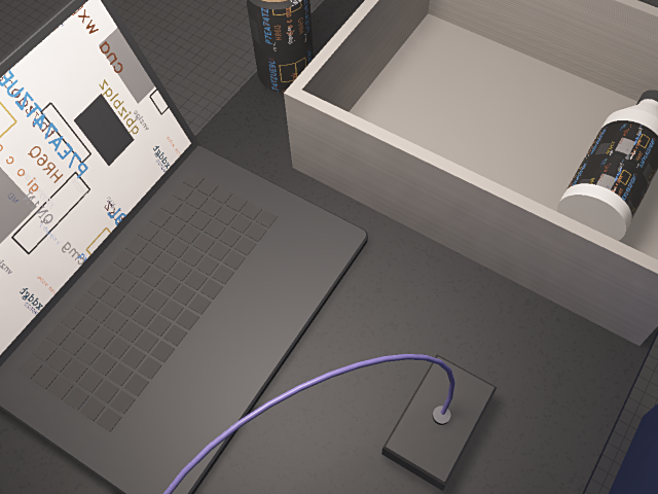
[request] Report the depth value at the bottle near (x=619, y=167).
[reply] 0.695 m
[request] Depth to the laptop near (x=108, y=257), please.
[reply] 0.729 m
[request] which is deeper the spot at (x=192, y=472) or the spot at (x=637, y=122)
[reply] the spot at (x=637, y=122)
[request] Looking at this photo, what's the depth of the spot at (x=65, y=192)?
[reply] 0.683 m
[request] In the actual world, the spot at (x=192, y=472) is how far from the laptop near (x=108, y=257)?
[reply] 0.238 m
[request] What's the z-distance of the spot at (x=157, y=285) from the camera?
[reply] 0.712 m
